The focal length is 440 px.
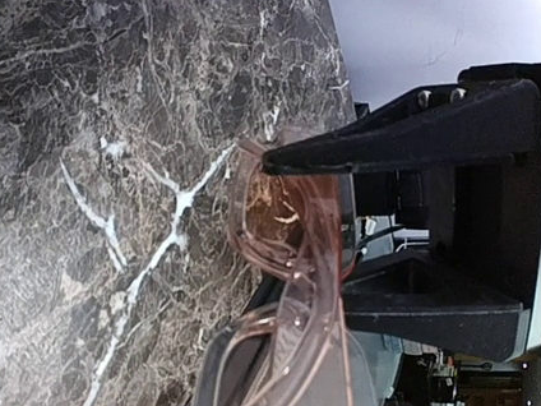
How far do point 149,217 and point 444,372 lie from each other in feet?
13.089

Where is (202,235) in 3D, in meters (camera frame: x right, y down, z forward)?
(-0.048, 0.023, 0.303)

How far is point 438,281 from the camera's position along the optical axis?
0.473ft

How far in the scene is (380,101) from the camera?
2.316 feet

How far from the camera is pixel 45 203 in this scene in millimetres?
191

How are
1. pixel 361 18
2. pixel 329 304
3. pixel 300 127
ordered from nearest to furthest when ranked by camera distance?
1. pixel 329 304
2. pixel 300 127
3. pixel 361 18

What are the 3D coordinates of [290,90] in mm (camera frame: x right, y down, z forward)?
(20, -116, 440)

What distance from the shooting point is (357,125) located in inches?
5.71

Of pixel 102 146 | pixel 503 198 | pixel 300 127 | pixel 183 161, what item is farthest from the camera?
pixel 300 127

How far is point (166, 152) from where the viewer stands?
0.272 meters

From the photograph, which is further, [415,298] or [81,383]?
[81,383]

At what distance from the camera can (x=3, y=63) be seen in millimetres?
168

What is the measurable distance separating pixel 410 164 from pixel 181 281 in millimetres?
203

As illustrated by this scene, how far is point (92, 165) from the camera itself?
219mm

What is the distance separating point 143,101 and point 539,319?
0.234 m

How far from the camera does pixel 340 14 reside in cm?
63.1

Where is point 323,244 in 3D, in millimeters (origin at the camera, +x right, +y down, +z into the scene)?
(15, 12, 124)

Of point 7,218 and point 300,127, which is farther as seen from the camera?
point 300,127

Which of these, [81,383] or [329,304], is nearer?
[329,304]

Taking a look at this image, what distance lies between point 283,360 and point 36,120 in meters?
0.166

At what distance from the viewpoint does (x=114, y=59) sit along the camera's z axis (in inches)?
9.11

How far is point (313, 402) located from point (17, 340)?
153 millimetres

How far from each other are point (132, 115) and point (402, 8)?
0.510 m
